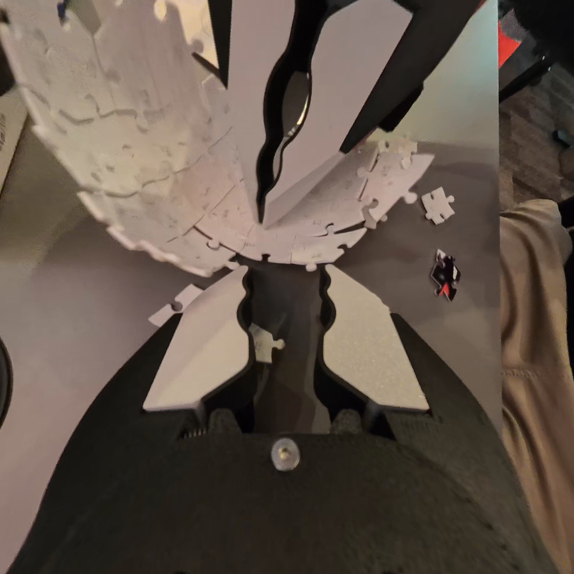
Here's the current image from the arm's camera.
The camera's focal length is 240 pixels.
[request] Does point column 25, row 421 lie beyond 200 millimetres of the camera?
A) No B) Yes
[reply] A)
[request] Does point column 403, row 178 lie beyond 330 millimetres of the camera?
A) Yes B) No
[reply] B)
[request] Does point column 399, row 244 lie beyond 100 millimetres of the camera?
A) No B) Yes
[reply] B)
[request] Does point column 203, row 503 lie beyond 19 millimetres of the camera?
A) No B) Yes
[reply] B)
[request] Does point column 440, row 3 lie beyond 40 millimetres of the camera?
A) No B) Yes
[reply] B)
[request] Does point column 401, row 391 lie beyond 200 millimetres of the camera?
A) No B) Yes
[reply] A)
